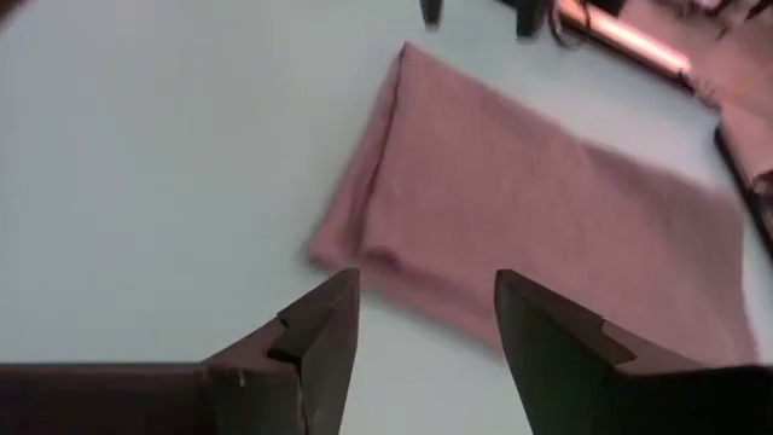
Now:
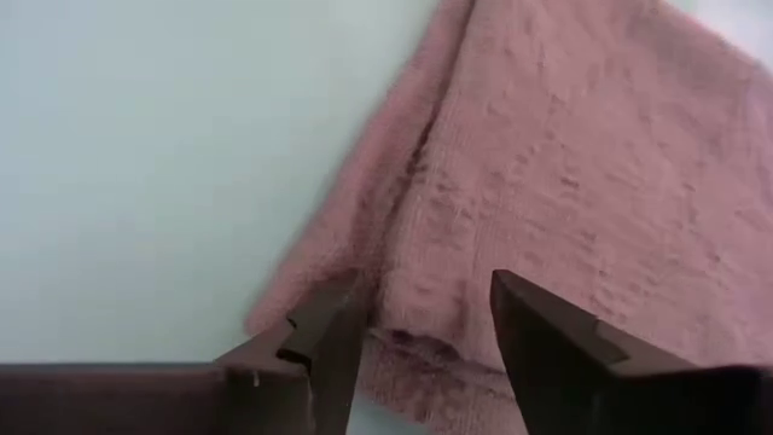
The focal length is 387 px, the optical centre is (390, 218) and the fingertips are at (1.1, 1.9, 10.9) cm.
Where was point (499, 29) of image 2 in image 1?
[410, 115]
